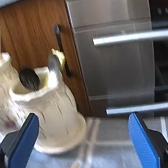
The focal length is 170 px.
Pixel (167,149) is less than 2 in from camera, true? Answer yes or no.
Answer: No
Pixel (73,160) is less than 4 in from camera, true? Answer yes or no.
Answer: No
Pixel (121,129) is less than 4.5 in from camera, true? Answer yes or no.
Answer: No
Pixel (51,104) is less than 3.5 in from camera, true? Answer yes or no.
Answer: No
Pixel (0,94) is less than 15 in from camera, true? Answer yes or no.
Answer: Yes
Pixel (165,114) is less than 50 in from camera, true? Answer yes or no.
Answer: Yes
